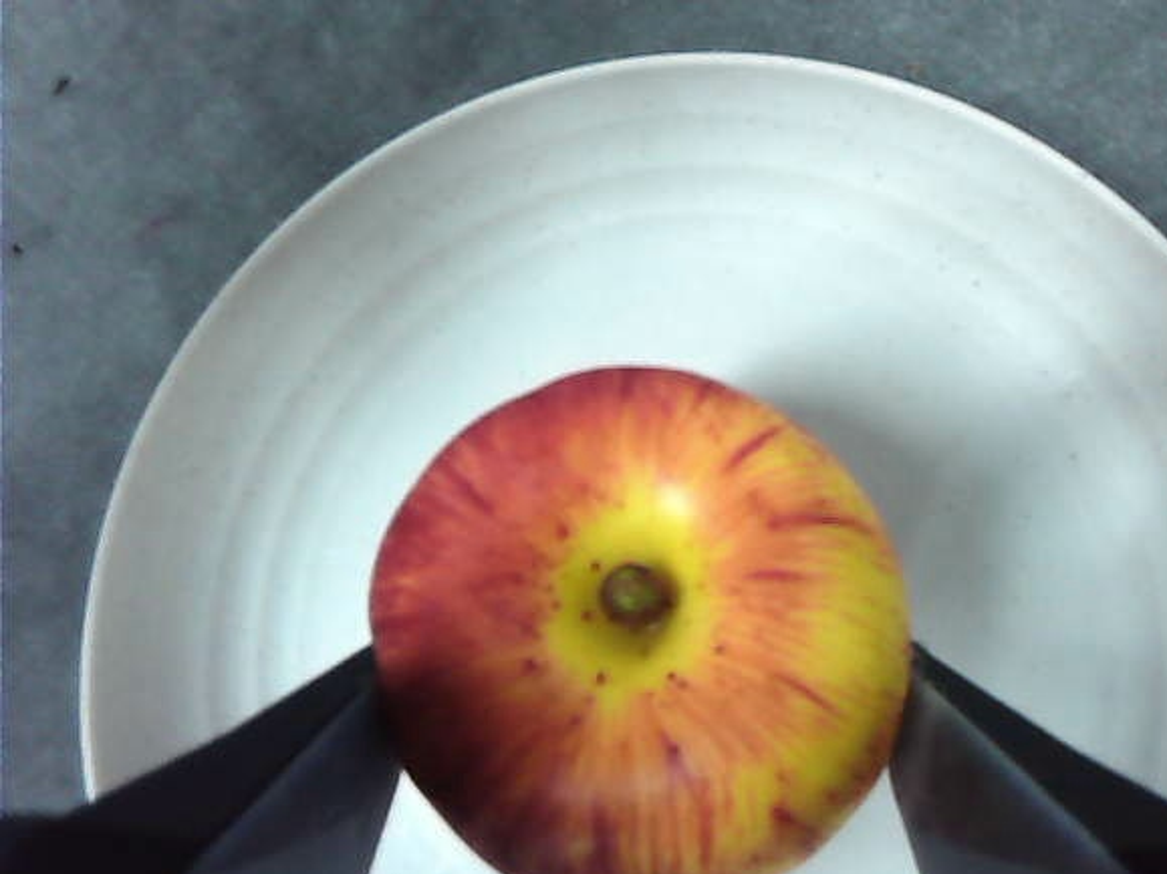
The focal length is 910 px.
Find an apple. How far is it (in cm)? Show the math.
Location: (641, 623)
Opposite edges: (377, 659), (906, 607)
Apparent size = √((906 - 377)² + (659 - 607)²) = 532 px
Physical size ≈ 6.2 cm
Distance from the camera = focal length · physical size / apparent size = 910 · 6.2 / 532 = 10.6 cm
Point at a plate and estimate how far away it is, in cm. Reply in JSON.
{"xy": [831, 240], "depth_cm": 16.7}
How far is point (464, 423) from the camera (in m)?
0.178
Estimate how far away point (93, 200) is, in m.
0.197
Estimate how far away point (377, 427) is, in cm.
18.0
